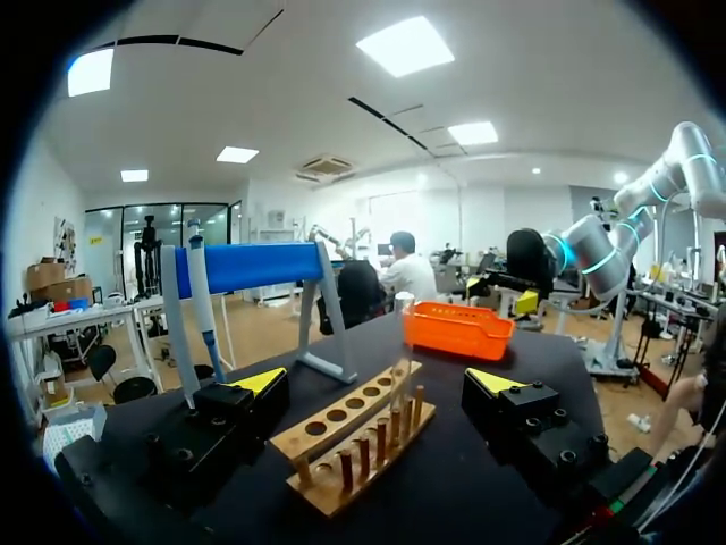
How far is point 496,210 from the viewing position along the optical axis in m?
4.538

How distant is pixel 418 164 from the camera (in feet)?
12.588

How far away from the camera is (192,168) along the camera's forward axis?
9.809 ft

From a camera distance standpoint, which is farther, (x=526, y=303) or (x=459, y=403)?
(x=459, y=403)

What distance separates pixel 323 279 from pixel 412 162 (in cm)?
413.7

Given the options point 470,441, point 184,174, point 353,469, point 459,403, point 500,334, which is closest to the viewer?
point 353,469

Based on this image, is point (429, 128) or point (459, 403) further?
point (429, 128)

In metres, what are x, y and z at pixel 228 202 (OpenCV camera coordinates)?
(-3.560, -1.991, 4.843)

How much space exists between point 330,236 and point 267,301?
7.500ft

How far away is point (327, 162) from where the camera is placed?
3.865 metres

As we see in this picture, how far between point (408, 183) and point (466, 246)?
6.246ft

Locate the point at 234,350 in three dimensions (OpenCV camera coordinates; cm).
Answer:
(-150.9, 70.6, 220.5)

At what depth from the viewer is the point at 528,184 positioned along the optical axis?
13.277 ft

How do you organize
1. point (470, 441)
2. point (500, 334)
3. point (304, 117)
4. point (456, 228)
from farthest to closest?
1. point (456, 228)
2. point (304, 117)
3. point (500, 334)
4. point (470, 441)

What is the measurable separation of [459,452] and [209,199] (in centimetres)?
622.5

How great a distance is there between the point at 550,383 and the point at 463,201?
5252 millimetres

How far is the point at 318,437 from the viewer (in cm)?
19.1

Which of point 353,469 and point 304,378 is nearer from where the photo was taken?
point 353,469

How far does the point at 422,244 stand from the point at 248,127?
174.38 inches

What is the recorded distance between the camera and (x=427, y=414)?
321 millimetres

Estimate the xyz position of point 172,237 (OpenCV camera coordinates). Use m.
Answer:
(-4.540, -1.049, 3.929)

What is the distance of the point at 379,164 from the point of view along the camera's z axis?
4.089 metres

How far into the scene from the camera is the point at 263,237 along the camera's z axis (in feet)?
14.543
